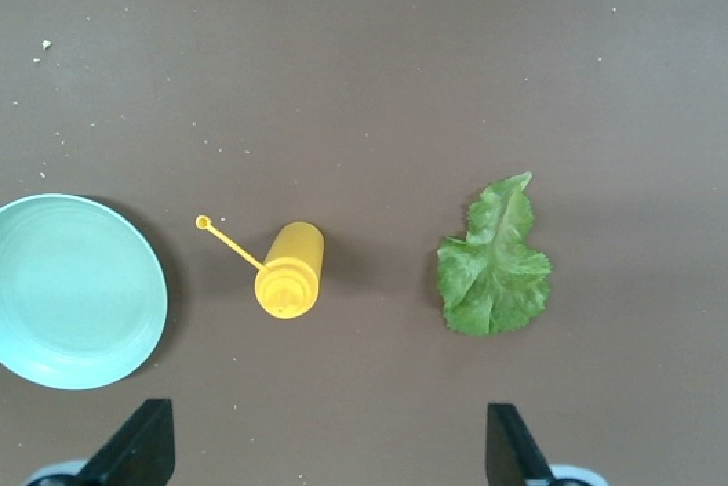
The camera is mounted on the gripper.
Sorting the green lettuce leaf at [494, 287] and the yellow plastic squeeze bottle at [288, 279] by pixel x in ascending order, which comes first, the green lettuce leaf at [494, 287] or the yellow plastic squeeze bottle at [288, 279]? Format: JSON
Answer:
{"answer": "the yellow plastic squeeze bottle"}
Should a rope on the green lettuce leaf at [494, 287] be pulled leftwards to centre it in the frame? Format: JSON
Answer:
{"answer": "yes"}
